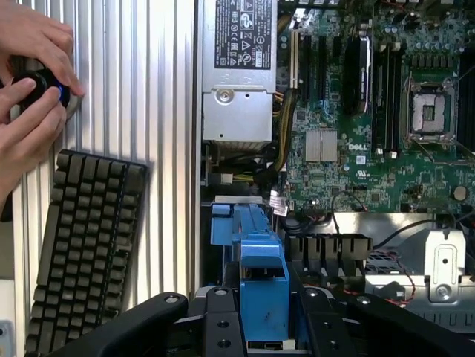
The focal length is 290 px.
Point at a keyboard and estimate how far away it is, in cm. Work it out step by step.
Position in the image: (82, 245)
Edge pixels: (42, 250), (127, 266)
Size in pixels = √((127 - 42)² + (266 - 250)²) = 86 px
True size ≈ 12.0 cm
Distance = focal length × true size / size in pixels = 290 × 12.0 / 86 = 40.5 cm
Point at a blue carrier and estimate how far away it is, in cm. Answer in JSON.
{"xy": [259, 259], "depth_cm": 12.2}
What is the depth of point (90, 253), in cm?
40.3
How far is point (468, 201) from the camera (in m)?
0.423
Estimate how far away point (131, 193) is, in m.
0.409
